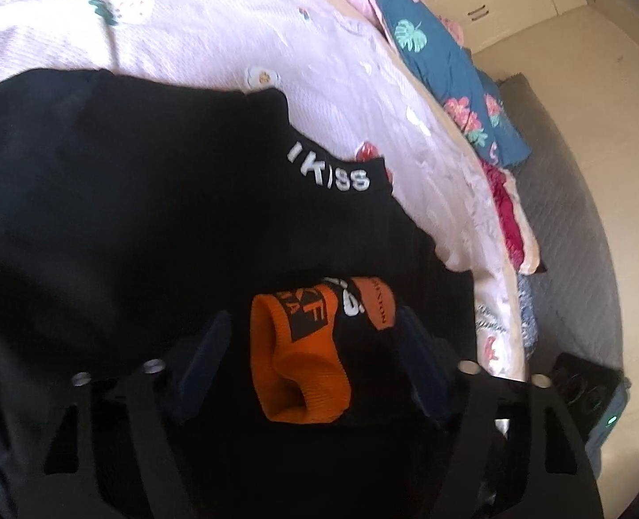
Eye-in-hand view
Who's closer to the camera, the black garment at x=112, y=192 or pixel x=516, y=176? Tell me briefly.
the black garment at x=112, y=192
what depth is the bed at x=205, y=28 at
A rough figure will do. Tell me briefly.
About 0.16m from the camera.
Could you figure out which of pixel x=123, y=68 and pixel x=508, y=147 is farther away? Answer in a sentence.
Pixel x=508, y=147 sits farther back.
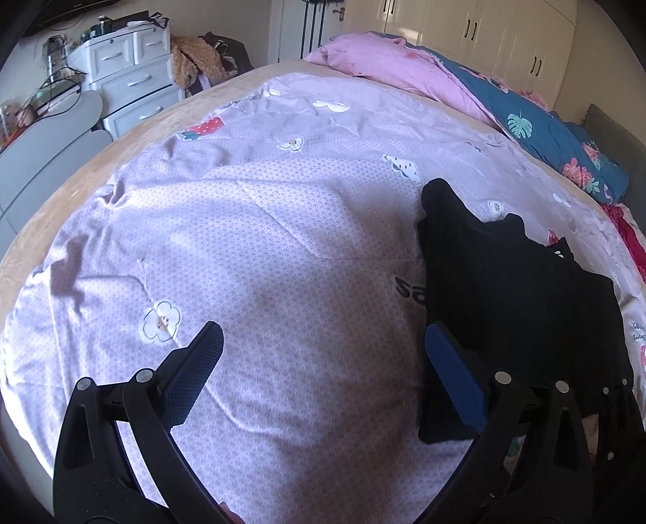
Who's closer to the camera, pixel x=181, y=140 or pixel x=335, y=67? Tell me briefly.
pixel x=181, y=140
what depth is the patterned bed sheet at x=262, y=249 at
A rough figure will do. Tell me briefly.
About 0.19m from the camera.
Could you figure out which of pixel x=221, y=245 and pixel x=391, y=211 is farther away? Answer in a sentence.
Pixel x=391, y=211 sits farther back.
